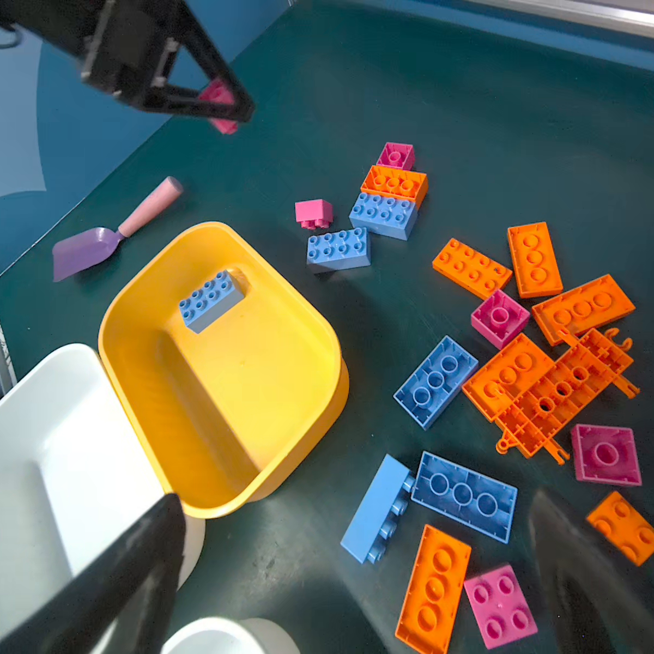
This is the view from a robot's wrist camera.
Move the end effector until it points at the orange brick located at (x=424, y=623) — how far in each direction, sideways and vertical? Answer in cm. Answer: Right by 5 cm, down by 19 cm
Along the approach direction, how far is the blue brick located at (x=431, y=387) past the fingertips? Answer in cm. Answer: Approx. 16 cm
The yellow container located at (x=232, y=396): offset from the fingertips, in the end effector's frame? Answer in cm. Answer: Left by 11 cm, down by 15 cm, forward by 22 cm
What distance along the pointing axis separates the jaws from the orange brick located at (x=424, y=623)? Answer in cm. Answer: Approx. 6 cm
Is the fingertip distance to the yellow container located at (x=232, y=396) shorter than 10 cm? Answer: No
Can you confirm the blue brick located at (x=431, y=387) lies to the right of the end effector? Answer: Yes
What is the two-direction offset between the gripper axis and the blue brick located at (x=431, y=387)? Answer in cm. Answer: Right by 7 cm, down by 9 cm
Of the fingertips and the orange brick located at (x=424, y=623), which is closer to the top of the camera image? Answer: The fingertips
